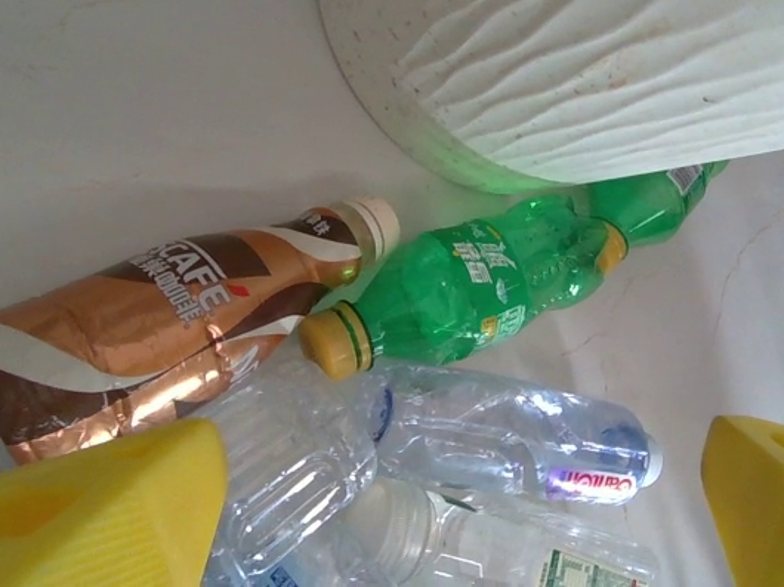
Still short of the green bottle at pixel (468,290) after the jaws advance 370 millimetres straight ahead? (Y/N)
N.
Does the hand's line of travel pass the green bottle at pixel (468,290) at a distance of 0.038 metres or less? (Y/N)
N.
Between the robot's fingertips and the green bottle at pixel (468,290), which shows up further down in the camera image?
The robot's fingertips.
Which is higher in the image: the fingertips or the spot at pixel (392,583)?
The fingertips.
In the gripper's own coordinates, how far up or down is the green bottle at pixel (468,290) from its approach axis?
61 millimetres down.
